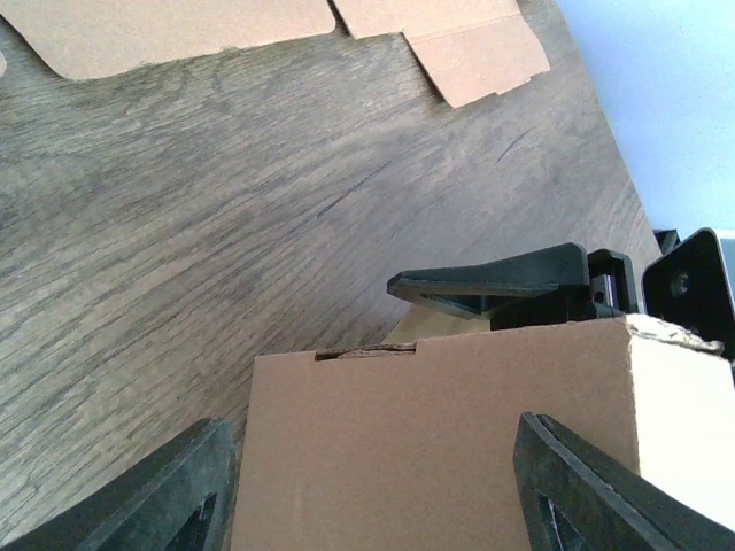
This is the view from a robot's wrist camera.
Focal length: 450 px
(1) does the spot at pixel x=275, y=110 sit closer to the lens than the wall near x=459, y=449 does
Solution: no
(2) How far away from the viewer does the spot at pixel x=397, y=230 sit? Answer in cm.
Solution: Its depth is about 30.0 cm.
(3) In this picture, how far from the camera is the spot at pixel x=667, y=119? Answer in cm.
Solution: Around 53.9 cm.
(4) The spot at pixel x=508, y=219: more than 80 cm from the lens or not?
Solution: no
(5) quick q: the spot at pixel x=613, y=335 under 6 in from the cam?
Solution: yes
